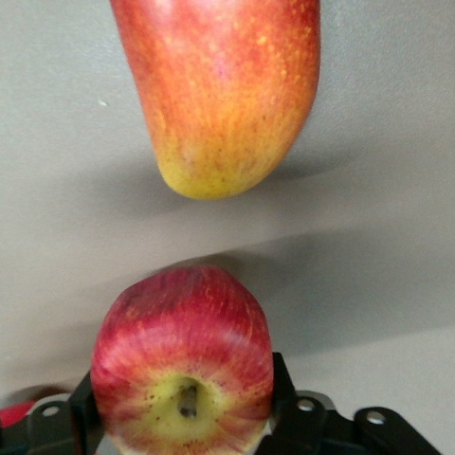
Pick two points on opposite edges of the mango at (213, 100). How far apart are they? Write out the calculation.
True span ≈ 5.5 cm
Edges: (139, 100), (313, 100)
Apparent span = 313 - 139 = 174 px
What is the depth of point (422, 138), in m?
0.153
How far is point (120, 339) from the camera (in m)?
0.118
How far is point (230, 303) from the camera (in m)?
0.129
